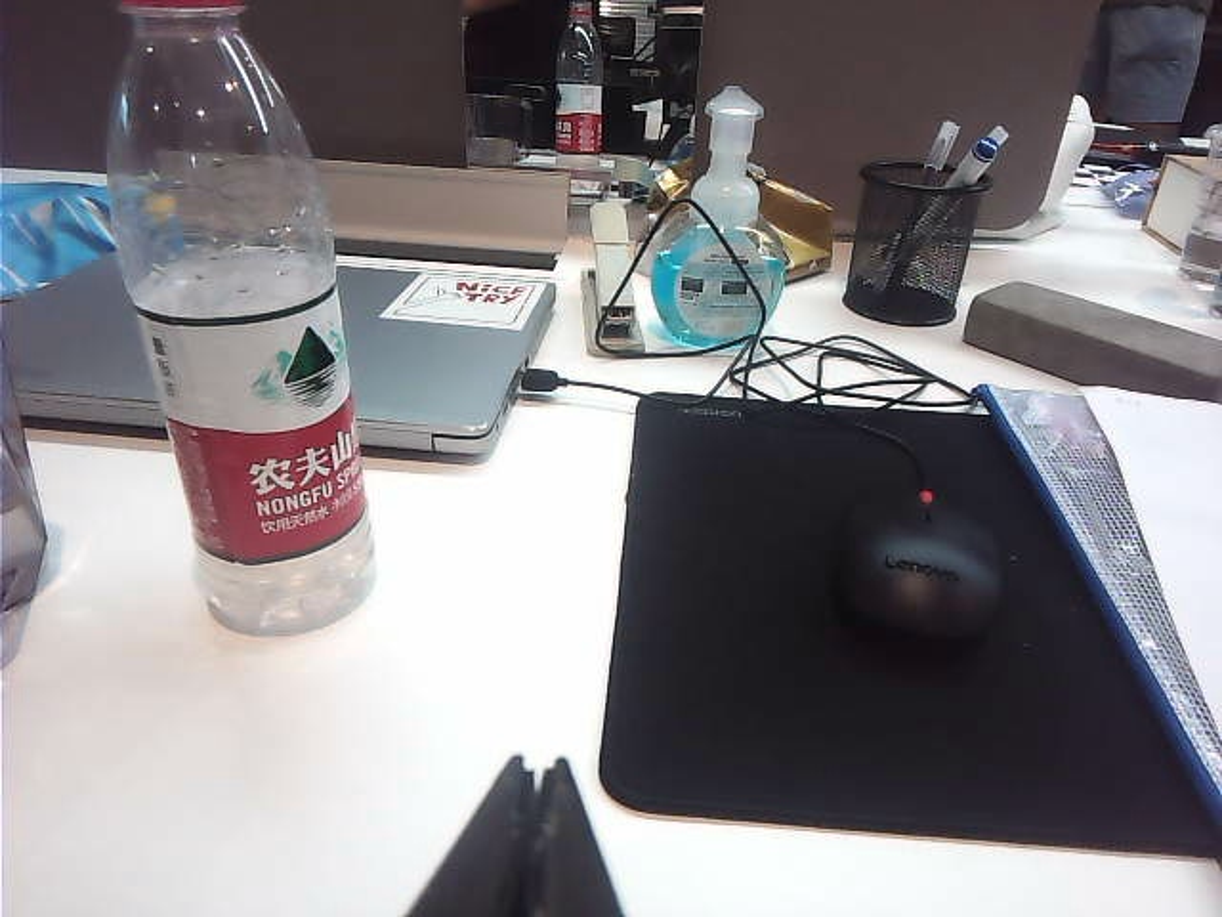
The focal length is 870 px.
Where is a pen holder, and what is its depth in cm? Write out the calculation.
Position in the image: (913, 224)
Endpoints: (898, 323), (925, 184)
Apparent span = √((925 - 898)² + (323 - 184)²) = 142 px
Real span ≈ 9.8 cm
Distance = focal length × real span / apparent span = 870 × 9.8 / 142 = 60.0 cm
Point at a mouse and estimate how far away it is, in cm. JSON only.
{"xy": [919, 574], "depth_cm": 32.8}
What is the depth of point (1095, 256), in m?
0.818
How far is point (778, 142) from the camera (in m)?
0.766
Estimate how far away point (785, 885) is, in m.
0.251
